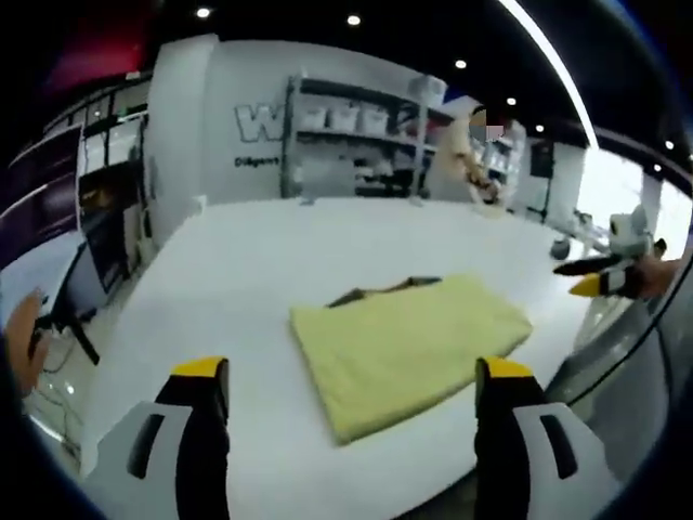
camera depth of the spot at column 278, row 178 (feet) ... 8.5
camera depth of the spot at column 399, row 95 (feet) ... 7.0
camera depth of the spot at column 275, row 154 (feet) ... 8.0
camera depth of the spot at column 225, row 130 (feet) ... 6.7
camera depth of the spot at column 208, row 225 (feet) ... 2.2
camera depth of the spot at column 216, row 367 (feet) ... 0.3
